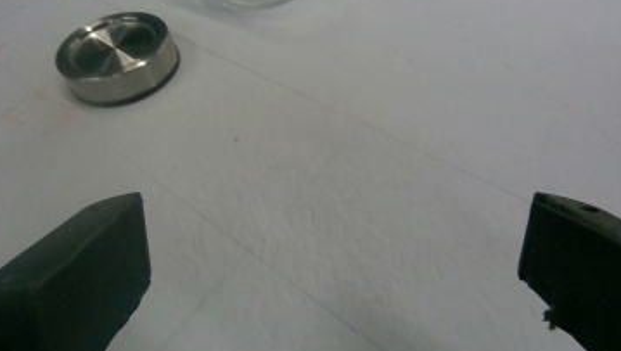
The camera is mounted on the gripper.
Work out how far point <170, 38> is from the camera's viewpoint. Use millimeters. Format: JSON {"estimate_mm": 241}
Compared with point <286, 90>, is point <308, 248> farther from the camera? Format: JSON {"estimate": false}
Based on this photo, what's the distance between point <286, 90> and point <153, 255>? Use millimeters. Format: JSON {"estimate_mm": 119}
